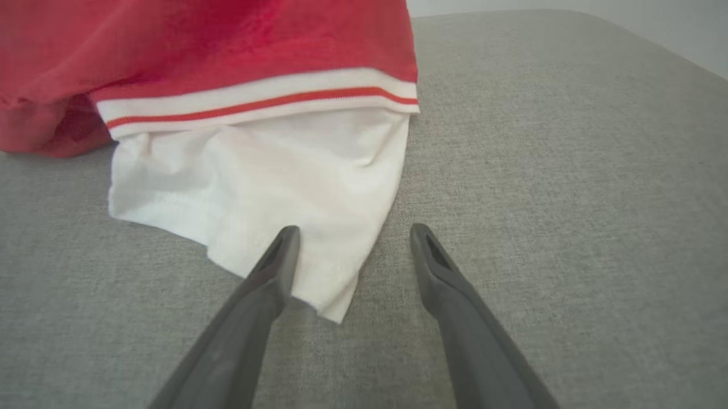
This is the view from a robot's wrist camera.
- Find the depth of the white hem at (x=273, y=187).
1. 0.182 m 2. 0.413 m 3. 0.121 m 4. 0.274 m
- 3
- What's the camera's distance to the spot at (x=187, y=179)?
1. 0.129 m 2. 0.085 m
- 1
- How much more distant from the viewpoint is the spot at (x=480, y=84) than the spot at (x=594, y=373)?
1. 0.421 m 2. 0.203 m 3. 0.874 m 4. 0.098 m
- 4
- what depth is the spot at (x=421, y=130) at
1. 0.154 m 2. 0.455 m 3. 0.265 m 4. 0.780 m
- 1
